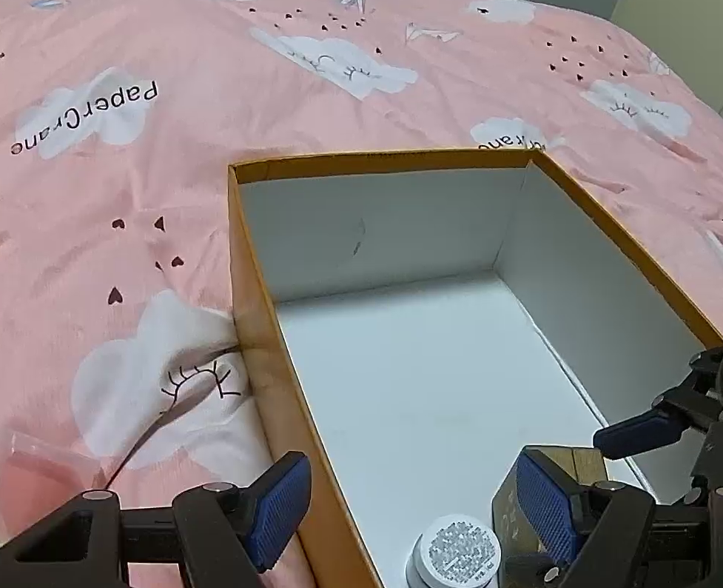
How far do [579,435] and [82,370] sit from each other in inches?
12.27

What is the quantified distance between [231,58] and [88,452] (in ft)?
1.448

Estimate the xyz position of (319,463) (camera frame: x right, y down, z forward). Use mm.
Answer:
(-15, 56, 179)

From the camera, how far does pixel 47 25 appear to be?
0.598m

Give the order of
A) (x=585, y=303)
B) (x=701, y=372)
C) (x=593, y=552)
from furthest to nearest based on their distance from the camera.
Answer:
(x=585, y=303), (x=701, y=372), (x=593, y=552)

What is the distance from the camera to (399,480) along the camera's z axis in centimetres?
29.5

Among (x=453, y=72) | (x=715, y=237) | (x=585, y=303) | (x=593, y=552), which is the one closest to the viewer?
(x=593, y=552)

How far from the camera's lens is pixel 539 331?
39.5 cm

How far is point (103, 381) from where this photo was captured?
296mm

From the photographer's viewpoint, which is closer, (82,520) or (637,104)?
(82,520)

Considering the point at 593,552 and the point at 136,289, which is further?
the point at 136,289

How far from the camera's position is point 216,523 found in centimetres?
8.8

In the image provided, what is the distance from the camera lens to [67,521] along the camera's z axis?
83mm

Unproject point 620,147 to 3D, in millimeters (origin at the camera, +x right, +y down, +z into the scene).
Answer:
(371, -220, 724)

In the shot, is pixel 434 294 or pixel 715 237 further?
pixel 715 237

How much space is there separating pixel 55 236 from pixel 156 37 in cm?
30.8

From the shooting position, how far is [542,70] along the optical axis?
0.904m

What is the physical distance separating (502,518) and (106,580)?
23.7cm

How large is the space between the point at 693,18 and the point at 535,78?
1.685 metres

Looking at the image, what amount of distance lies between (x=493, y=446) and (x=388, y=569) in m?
0.104

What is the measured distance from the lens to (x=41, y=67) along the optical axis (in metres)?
0.523

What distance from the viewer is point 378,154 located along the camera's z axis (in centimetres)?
33.2

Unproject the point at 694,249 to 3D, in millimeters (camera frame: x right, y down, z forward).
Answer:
(278, -42, 405)
